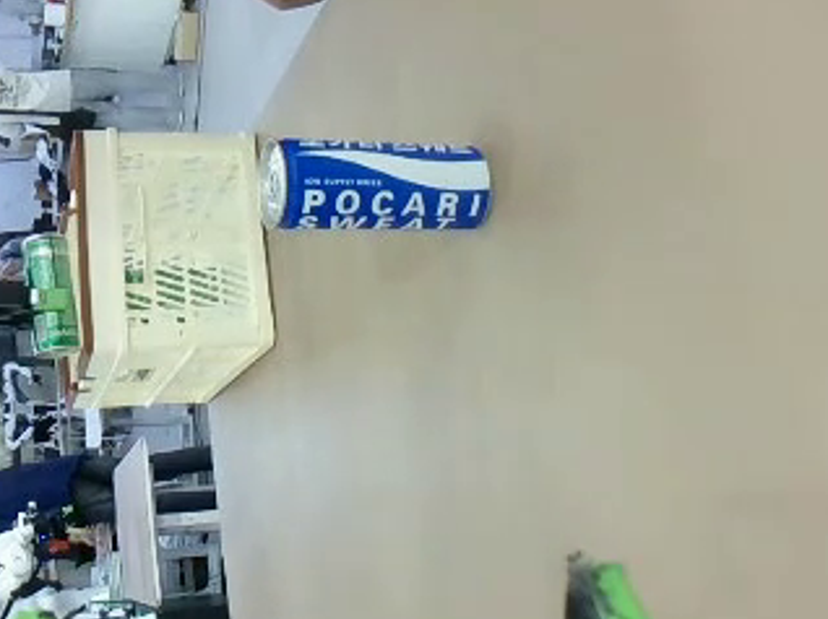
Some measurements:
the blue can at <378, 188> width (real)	0.05 m
